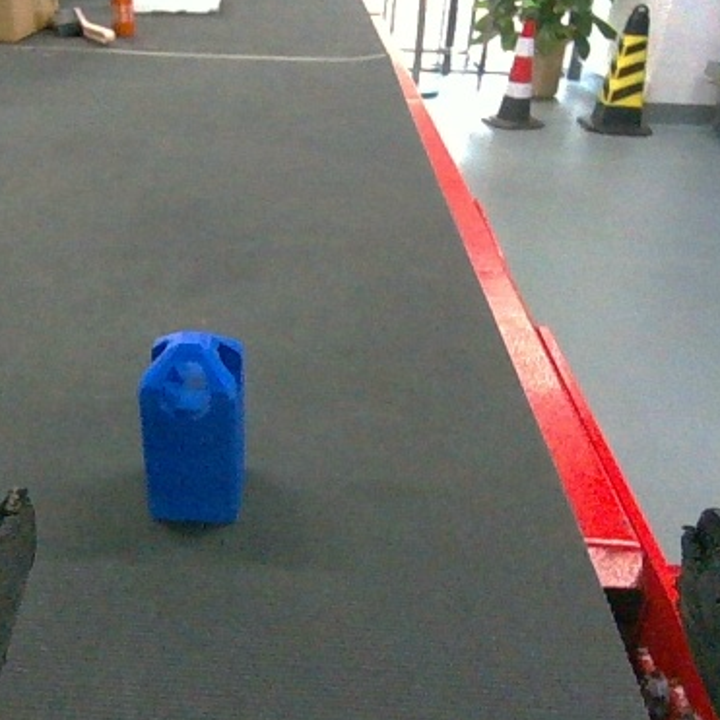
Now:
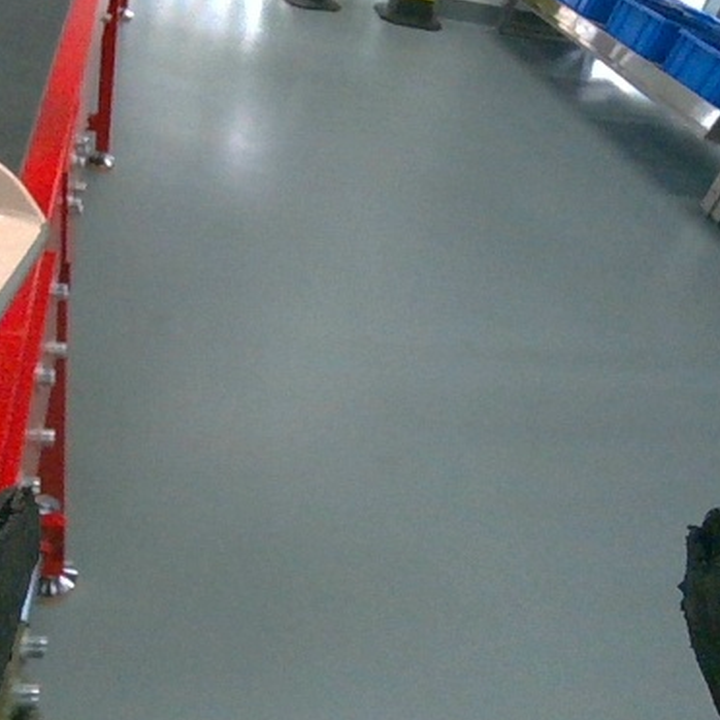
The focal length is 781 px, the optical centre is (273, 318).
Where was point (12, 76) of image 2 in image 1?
[401, 185]
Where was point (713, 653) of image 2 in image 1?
on the gripper
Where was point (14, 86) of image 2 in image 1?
[408, 192]
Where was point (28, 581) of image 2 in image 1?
on the gripper
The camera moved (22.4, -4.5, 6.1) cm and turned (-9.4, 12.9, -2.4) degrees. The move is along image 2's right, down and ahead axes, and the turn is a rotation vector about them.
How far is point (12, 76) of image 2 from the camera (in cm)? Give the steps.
Match in image 1: (401, 185)
Lens distortion: small
Corrected for the turn = (401, 185) rotated by (9.4, -12.9, 2.4) degrees = (234, 52)
Parallax in x = 234 - 12 = 222 px
Pixels from centre = 234 - 273 = -39 px
Depth = (focal length * move right - pixels from centre * move ahead) / parallax = (781 * 22.4 - (-39) * 6.1) / 222 = (17494.4 - (-237.9)) / 222 = 17732.3 / 222 = 79.9 cm
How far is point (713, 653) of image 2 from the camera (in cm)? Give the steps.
Match in image 1: it moves with the camera, so can't triangulate
Estimated depth ≈ 9.1 cm
